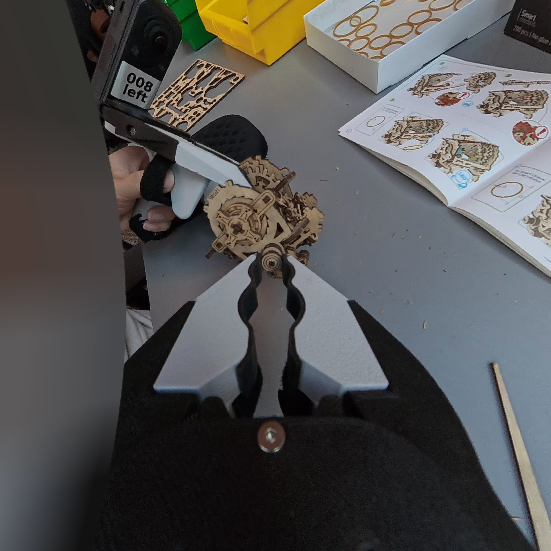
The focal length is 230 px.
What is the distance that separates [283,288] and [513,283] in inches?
6.65

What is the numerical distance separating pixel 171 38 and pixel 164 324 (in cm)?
25.2

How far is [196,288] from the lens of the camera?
9.92 inches

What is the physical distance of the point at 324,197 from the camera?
24.2cm

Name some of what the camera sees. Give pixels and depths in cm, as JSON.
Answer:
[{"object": "model", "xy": [253, 214], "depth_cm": 14.4}, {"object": "open instruction booklet", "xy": [465, 143], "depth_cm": 19.8}, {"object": "small round wooden wheel", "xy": [272, 265], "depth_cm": 13.6}, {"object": "cut-out wooden sheet", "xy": [193, 89], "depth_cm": 42.0}, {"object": "thin wooden stick", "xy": [515, 447], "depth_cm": 13.1}]

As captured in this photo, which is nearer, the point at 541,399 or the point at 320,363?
the point at 320,363

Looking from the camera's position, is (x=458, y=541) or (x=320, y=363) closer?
(x=458, y=541)

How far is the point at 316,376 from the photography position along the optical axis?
0.067 m

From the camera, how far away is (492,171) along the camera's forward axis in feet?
0.628

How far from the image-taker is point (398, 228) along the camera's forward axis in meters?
0.203

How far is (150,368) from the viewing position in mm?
69

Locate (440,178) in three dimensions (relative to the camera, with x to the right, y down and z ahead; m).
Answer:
(0.139, -0.081, 0.194)

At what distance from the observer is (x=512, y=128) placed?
0.192 metres

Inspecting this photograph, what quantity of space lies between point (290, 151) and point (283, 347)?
23.1 centimetres

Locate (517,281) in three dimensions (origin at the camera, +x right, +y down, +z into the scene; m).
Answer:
(0.169, 0.005, 0.161)

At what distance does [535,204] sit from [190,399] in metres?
0.251

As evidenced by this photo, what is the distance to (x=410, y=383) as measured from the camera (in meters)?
0.064

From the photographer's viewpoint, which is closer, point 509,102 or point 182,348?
point 182,348
